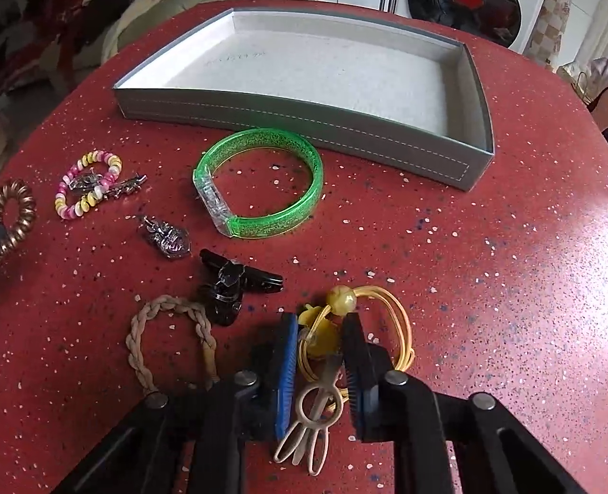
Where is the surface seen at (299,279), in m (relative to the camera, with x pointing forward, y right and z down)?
(0.141, -0.002, 0.016)

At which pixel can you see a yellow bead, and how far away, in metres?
(342, 298), 0.124 metres

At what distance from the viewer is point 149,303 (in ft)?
0.423

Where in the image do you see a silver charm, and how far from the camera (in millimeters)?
(166, 236), 145 millimeters

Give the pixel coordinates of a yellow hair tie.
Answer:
(397, 329)

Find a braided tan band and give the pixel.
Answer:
(168, 343)

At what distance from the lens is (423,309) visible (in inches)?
5.20

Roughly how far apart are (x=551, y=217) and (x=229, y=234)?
0.735 ft

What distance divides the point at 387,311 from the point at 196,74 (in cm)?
26.8

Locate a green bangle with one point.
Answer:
[259,181]

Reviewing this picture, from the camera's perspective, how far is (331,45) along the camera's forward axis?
10.37 inches

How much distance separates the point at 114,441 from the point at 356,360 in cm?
7.5

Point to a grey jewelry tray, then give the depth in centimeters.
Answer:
(306, 124), 16.7 centimeters

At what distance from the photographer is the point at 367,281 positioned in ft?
0.459

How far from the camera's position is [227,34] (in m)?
0.290

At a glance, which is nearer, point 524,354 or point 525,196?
point 524,354

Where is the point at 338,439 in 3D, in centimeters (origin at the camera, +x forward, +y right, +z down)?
(10.5, 1.4, 8.2)

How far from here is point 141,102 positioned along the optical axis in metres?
0.186

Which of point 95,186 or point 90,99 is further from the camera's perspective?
point 90,99

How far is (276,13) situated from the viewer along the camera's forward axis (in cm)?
26.9

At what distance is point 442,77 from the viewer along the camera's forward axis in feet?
0.788

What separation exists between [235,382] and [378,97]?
224 millimetres

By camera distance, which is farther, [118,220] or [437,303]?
[118,220]
